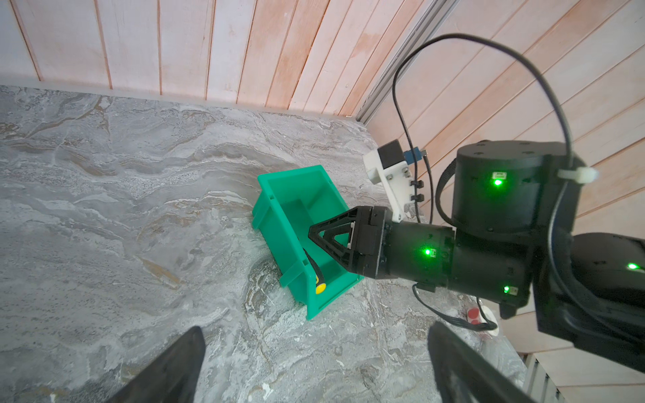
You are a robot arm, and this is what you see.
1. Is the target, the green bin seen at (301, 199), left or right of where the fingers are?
left
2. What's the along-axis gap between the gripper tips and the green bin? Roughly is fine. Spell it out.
thirty centimetres
